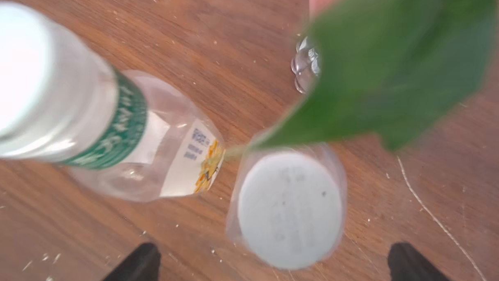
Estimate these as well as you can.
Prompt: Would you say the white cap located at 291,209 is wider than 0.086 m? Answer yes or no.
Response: no

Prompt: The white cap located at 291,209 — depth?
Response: 0.11 m

